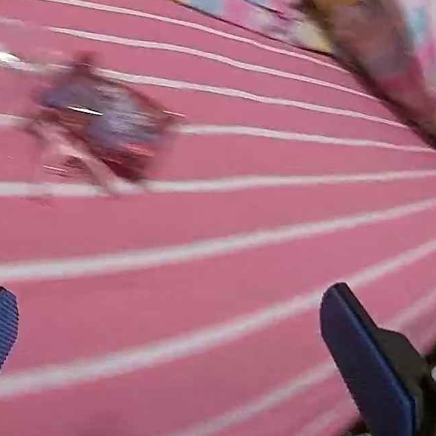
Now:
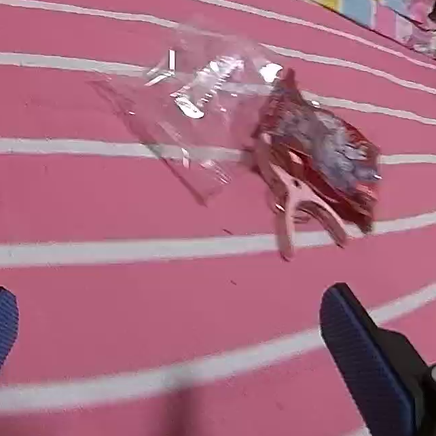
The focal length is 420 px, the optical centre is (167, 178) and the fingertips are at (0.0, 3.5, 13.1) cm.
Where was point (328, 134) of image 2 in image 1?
[107, 102]
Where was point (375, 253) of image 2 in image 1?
[145, 207]
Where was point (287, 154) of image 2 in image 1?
[60, 119]
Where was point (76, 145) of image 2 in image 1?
out of view
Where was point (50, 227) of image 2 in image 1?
out of view
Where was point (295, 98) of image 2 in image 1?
[85, 73]
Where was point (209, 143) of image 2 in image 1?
out of view
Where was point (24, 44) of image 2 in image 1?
out of view
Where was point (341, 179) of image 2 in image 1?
[112, 139]
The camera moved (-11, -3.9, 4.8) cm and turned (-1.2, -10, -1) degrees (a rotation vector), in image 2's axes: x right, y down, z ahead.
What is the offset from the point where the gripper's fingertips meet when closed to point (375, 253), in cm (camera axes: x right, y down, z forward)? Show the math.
In image 1: (145, 207)
Lens distortion: too large to triangulate
Estimated depth ≈ 27.4 cm
Right of the camera ≈ 15.0 cm
Down from the camera ≈ 5.5 cm
From the fingertips = (right, down, depth) - fingertips = (15.0, 5.5, 27.4) - (0.0, 3.5, 13.1) = (15.0, 2.0, 14.3) cm
Would the fingertips close on that exact spot? no
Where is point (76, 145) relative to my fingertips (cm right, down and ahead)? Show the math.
In image 1: out of view, so can't triangulate
Estimated depth ≈ 23.3 cm
Right of the camera ≈ -5.2 cm
Down from the camera ≈ -1.8 cm
From the fingertips = (right, down, depth) - fingertips = (-5.2, -1.8, 23.3) - (0.0, 3.5, 13.1) = (-5.2, -5.3, 10.2) cm
Would the fingertips close on that exact spot? no
